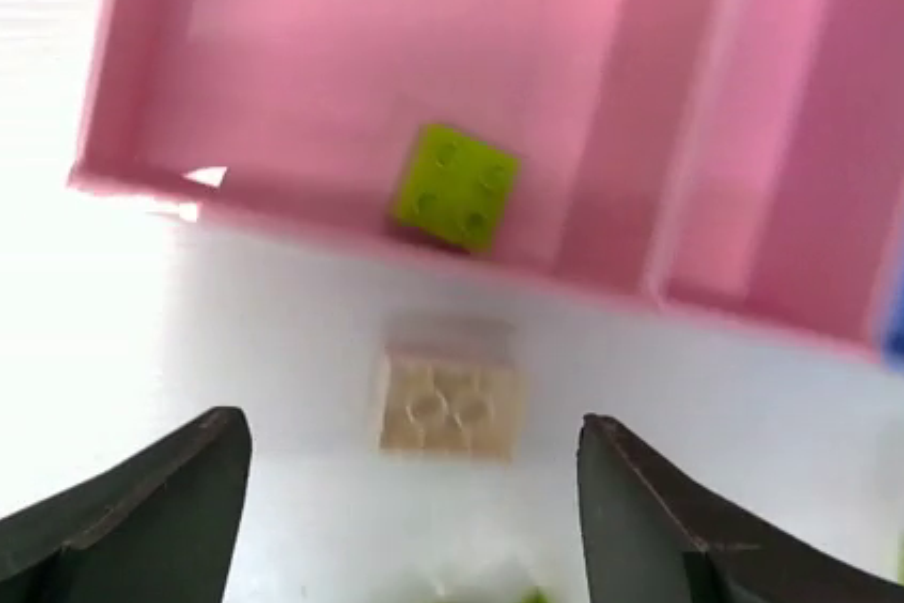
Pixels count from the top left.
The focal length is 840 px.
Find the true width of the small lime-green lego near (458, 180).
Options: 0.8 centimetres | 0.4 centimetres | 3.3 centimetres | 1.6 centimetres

3.3 centimetres

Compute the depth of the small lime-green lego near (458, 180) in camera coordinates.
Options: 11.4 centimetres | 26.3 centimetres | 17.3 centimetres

26.3 centimetres

